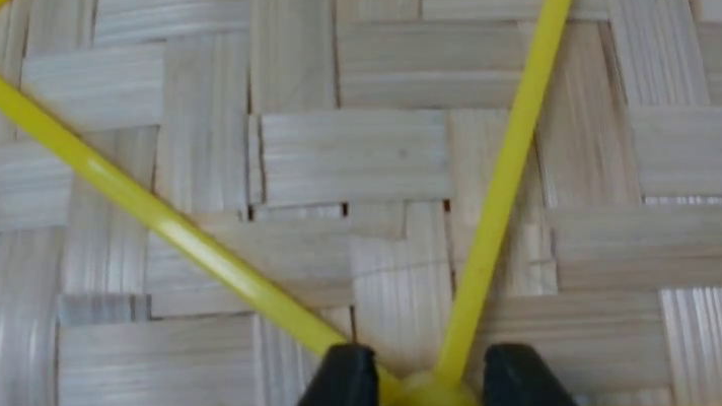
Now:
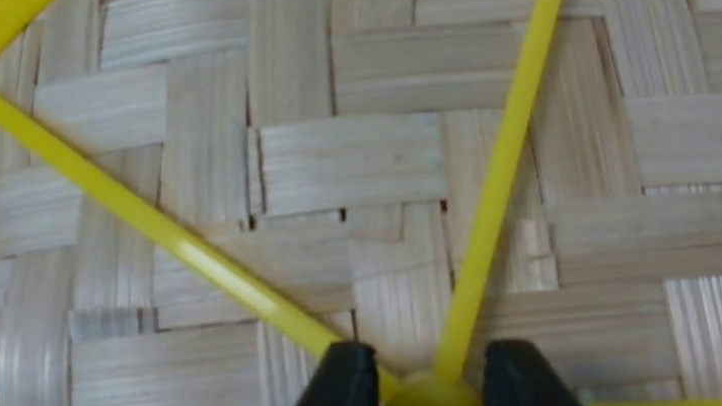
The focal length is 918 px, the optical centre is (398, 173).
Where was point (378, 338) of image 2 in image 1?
[376, 336]
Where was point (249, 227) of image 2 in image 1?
[248, 218]
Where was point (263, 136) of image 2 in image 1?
[264, 124]
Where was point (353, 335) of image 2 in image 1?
[351, 332]
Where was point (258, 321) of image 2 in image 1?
[254, 313]
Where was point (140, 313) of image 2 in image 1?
[132, 299]
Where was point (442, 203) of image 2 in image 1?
[445, 202]
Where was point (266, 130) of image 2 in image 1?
[267, 118]
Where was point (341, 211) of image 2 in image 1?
[342, 205]
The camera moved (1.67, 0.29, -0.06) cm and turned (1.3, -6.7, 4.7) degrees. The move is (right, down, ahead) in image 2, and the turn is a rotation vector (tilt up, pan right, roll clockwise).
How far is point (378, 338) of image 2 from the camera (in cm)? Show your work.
Match in image 1: (376, 336)
Lens distortion: small
With the camera's turn undone = (376, 336) rotated by (-1.3, 6.7, -4.7) degrees = (498, 355)
Shift in x = 498 - 378 = 120 px
Pixels from centre = 498 - 398 = 100 px
Depth = (focal length × move right - pixels from centre × move ahead) / shift = (918 × 1.67 - 100 × (-0.06)) / 120 = (1533.06 - (-6)) / 120 = 1539.06 / 120 = 12.8 cm
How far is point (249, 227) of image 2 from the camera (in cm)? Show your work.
Match in image 1: (248, 218)
Lens distortion: small
With the camera's turn undone = (248, 218) rotated by (-1.3, 6.7, -4.7) degrees = (361, 246)
Shift in x = 361 - 249 = 112 px
Pixels from centre = 361 - 398 = -37 px
Depth = (focal length × move right - pixels from centre × move ahead) / shift = (918 × 1.67 - (-37) × (-0.06)) / 112 = (1533.06 - 2.22) / 112 = 1530.84 / 112 = 13.7 cm
